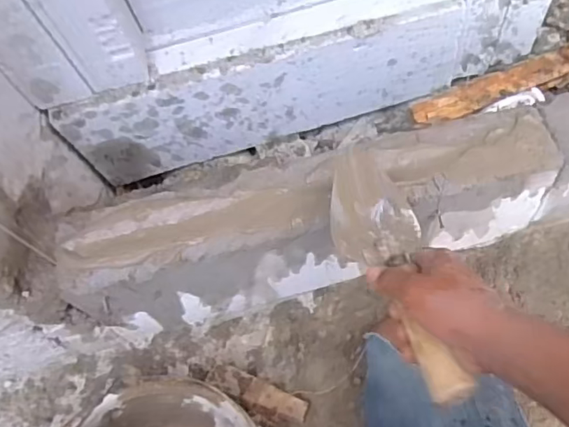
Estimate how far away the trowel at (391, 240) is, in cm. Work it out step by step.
Edges: (338, 156), (465, 396)
True size ≈ 25.3 cm
Apparent size = sqrt((465 - 338)^2 + (396 - 156)^2) = 272 px
Focal length ≈ 550 px
Distance from the camera = focal length * true size / apparent size = 550 * 25.3 / 272 = 51.2 cm
